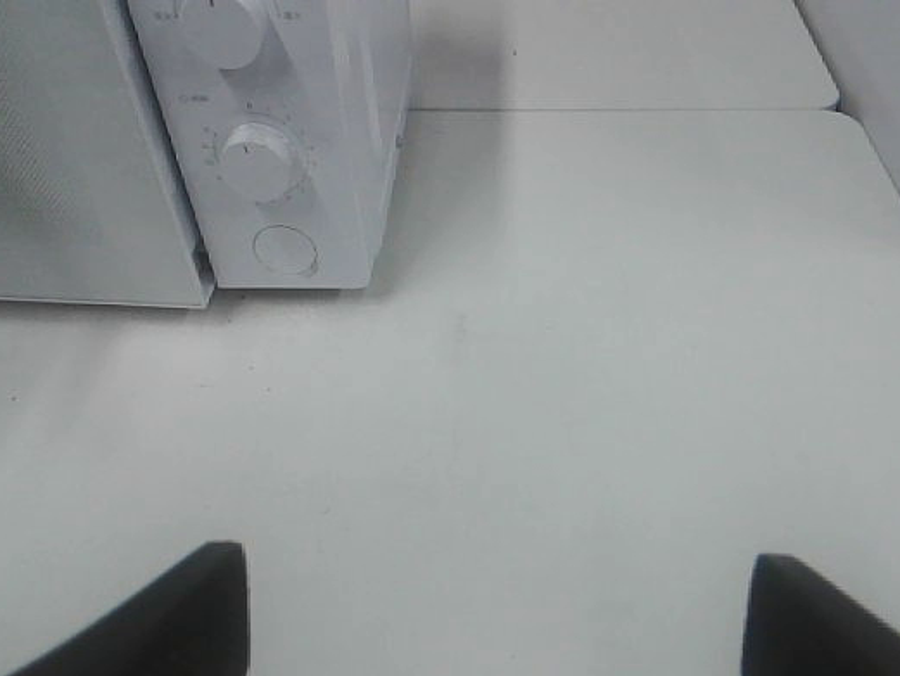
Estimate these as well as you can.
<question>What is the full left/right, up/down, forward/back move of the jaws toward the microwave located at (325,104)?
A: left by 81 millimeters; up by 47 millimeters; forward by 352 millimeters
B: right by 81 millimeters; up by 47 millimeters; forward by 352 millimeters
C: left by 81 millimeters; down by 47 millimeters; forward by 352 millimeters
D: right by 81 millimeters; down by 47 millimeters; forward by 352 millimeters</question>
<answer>A</answer>
